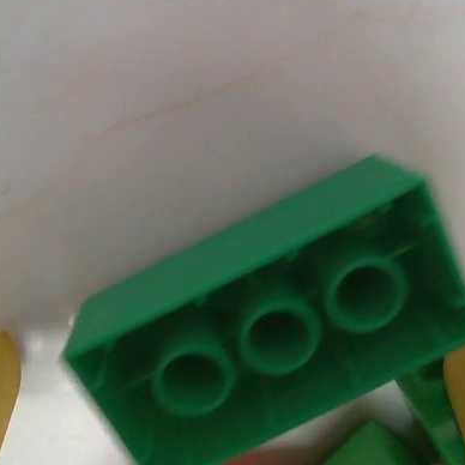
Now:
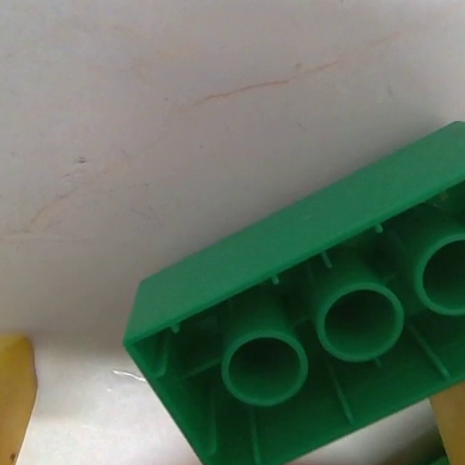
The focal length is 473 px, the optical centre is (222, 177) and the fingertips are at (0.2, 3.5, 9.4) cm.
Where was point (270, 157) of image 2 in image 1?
[185, 178]
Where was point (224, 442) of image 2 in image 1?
[159, 448]
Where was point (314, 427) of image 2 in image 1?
[245, 430]
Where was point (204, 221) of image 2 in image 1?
[131, 242]
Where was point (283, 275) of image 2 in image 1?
[208, 297]
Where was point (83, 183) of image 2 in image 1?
[9, 213]
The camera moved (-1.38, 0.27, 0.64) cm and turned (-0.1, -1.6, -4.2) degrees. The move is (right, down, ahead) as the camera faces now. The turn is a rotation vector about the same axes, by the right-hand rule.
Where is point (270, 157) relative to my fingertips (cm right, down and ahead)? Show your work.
Match in image 1: (185, 178)
Lens distortion: small
Without the rotation = (185, 178) rotated by (0.1, 1.6, 4.2) degrees = (198, 175)
Disparity in x = 198 − 270 = -72 px
Pixels from centre = 198 − 222 = -24 px
Depth = (focal length × move right − pixels from centre × move ahead) / disparity = (473 × (-1.38) − (-24) × 0.64) / (-72) = (-652.74 − (-15.36)) / (-72) = -637.38 / (-72) = 8.9 cm
Right of the camera = (x − centre x) × depth / focal length = (270 − 222) × 8.9 / 473 = 0.9 cm
Down from the camera = (y − centre y) × depth / focal length = (157 − 177) × 8.9 / 473 = -0.4 cm
Offset = (right, down, depth) − fingertips = (0.9, -0.4, 8.9) − (0.2, 3.5, 9.4) = (0.7, -3.9, -0.5) cm
Would closing now pinch that exact spot? no
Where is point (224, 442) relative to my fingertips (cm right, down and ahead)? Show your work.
Match in image 1: (159, 448)
Lens distortion: small
Without the rotation = (159, 448) rotated by (0.1, 1.6, 4.2) degrees = (153, 441)
Disparity in x = 153 − 224 = -71 px
Pixels from centre = 153 − 222 = -69 px
Depth = (focal length × move right − pixels from centre × move ahead) / disparity = (473 × (-1.38) − (-69) × 0.64) / (-71) = (-652.74 − (-44.16)) / (-71) = -608.58 / (-71) = 8.6 cm
Right of the camera = (x − centre x) × depth / focal length = (224 − 222) × 8.6 / 473 = 0.0 cm
Down from the camera = (y − centre y) × depth / focal length = (442 − 177) × 8.6 / 473 = 4.8 cm
Offset = (right, down, depth) − fingertips = (0.0, 4.8, 8.6) − (0.2, 3.5, 9.4) = (-0.2, 1.3, -0.8) cm
Would closing now pinch that exact spot? yes
